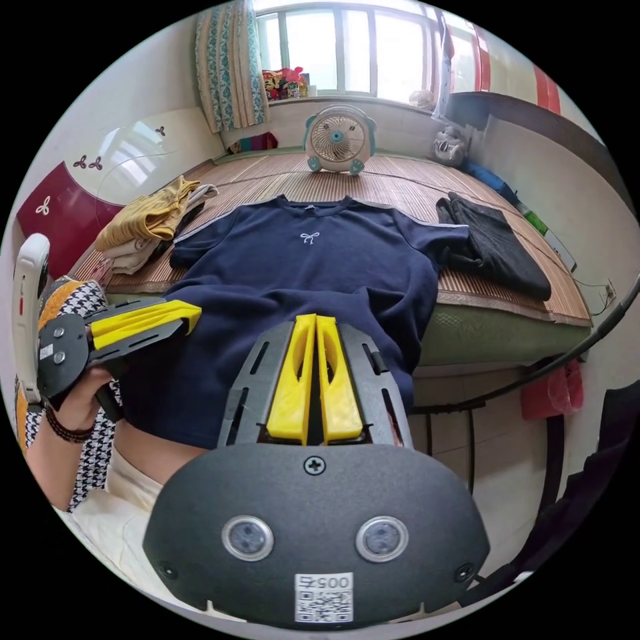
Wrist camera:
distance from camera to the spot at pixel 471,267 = 32.4 cm
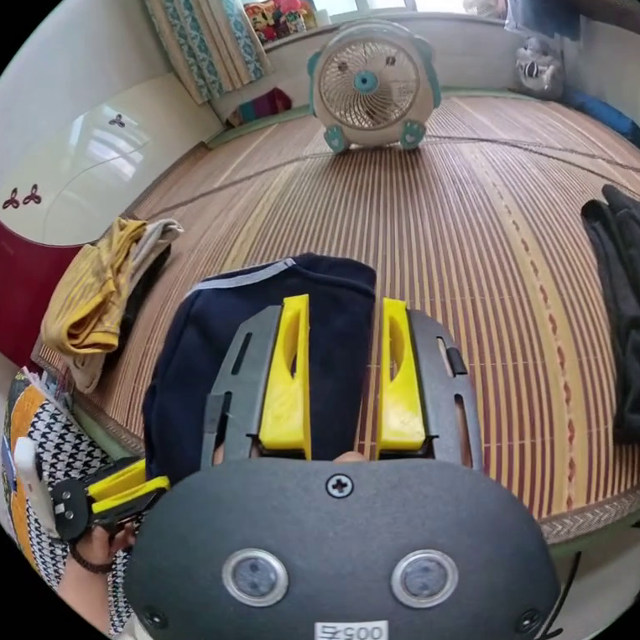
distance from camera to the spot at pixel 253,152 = 83.1 cm
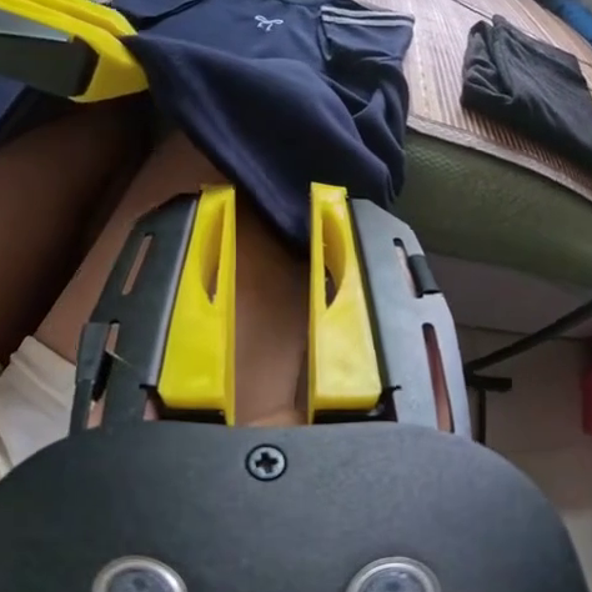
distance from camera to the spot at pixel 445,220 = 45.3 cm
